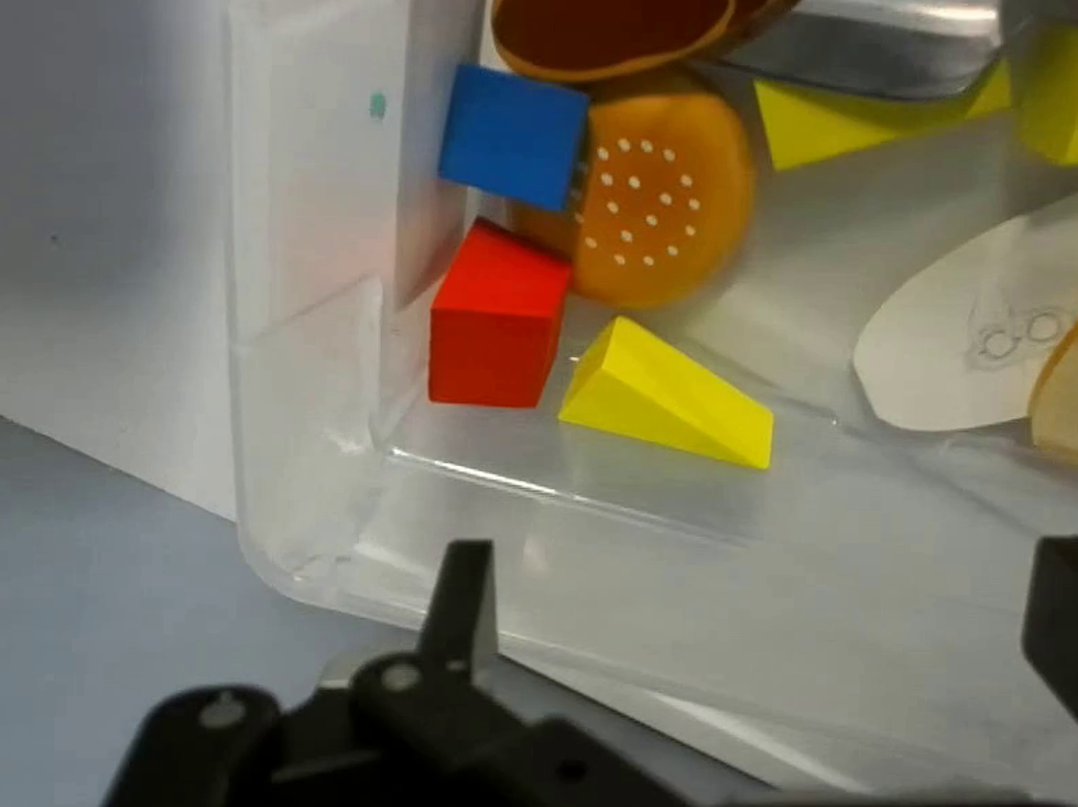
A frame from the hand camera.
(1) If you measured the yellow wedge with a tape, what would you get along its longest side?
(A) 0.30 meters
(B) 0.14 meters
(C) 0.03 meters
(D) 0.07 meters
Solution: (D) 0.07 meters
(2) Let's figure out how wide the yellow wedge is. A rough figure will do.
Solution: 0.03 meters.
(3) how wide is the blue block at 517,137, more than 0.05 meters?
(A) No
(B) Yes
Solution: (A) No
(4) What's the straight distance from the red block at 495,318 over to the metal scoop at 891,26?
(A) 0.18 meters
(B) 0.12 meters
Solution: (B) 0.12 meters
